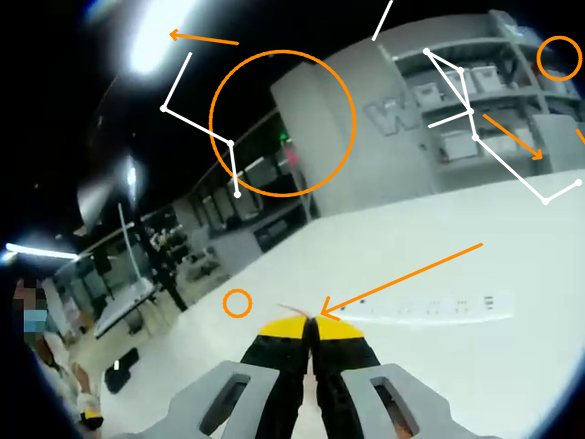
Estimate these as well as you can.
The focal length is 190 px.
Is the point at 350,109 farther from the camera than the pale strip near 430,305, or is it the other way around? point at 350,109
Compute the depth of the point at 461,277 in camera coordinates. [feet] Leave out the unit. 0.7
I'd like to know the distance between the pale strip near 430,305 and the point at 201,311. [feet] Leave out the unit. 1.8
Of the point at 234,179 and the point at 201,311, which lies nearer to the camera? point at 201,311
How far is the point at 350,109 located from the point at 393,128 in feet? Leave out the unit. 2.0
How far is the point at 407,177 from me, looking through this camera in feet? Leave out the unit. 4.0
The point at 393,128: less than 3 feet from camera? no
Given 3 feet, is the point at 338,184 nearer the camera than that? no
